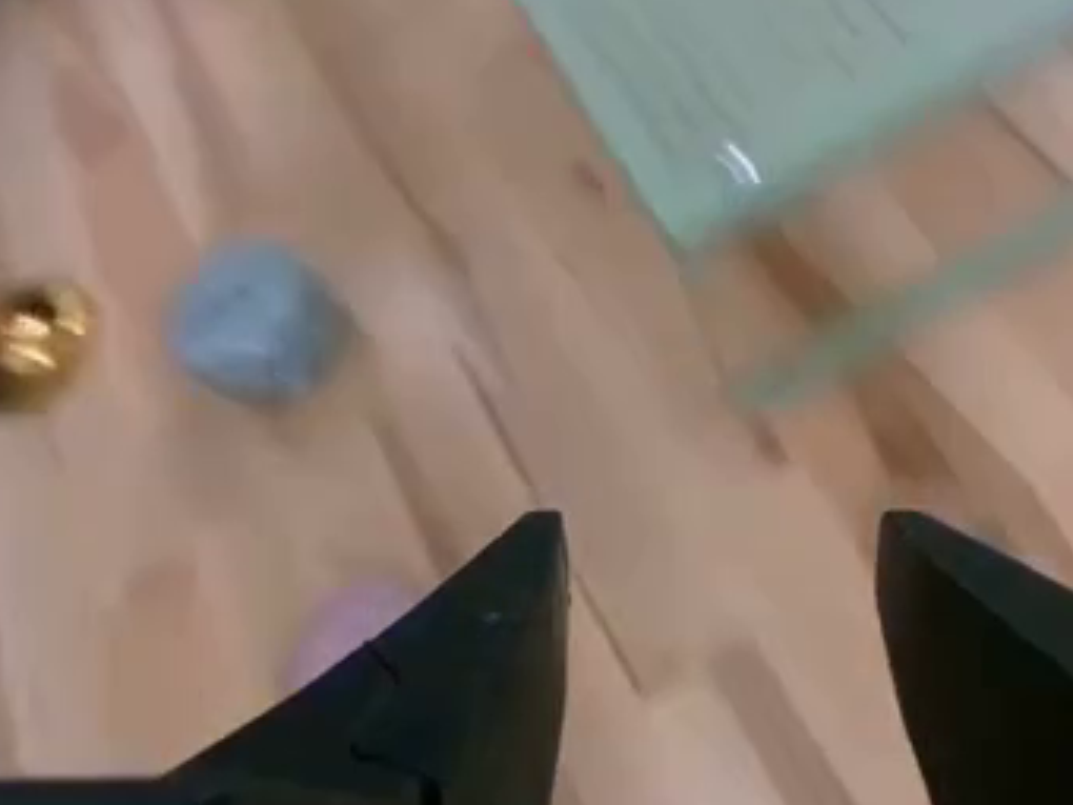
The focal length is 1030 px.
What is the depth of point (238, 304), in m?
0.40
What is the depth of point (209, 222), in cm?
47.4
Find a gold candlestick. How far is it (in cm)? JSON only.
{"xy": [26, 323], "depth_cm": 46.9}
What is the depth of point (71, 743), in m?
0.39
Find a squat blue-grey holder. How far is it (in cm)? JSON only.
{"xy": [257, 320], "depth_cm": 39.2}
